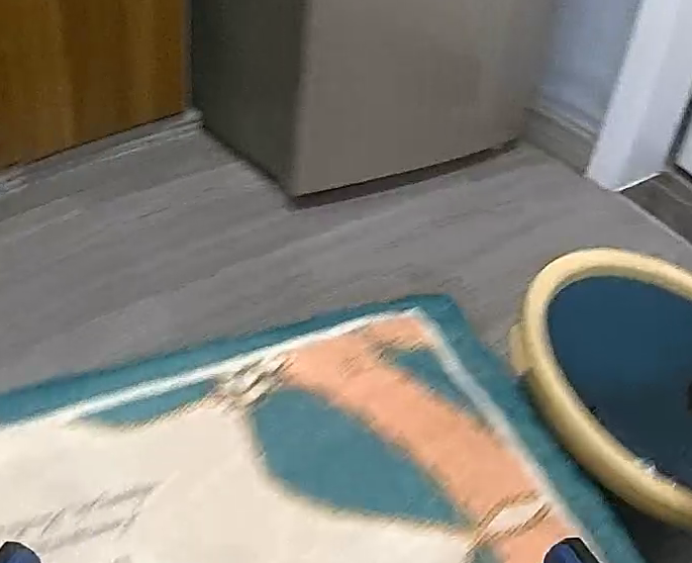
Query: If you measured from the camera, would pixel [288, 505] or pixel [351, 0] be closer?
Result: Pixel [288, 505].
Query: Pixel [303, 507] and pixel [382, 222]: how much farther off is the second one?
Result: 64.8 cm.
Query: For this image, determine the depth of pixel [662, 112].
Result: 115.7 cm.
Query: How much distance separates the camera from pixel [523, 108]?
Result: 118.0 cm.
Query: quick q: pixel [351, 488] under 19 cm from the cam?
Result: Nope.
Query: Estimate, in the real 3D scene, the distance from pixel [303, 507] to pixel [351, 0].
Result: 68.2 cm.
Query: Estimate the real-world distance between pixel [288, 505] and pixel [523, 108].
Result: 105.5 cm.
